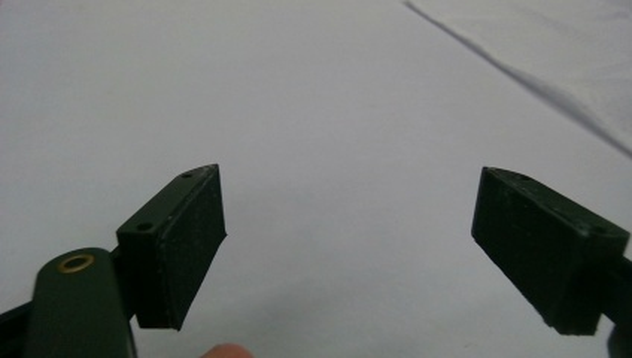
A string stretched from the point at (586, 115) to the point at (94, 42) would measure 39.6 cm.
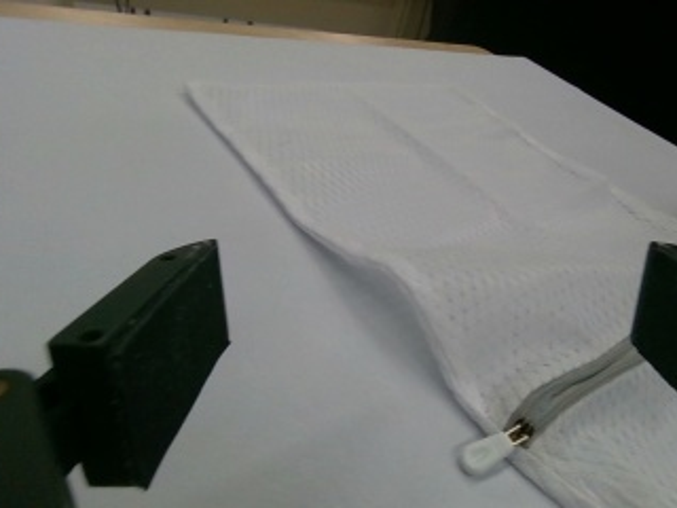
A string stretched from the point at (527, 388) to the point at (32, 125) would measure 29.0 cm.
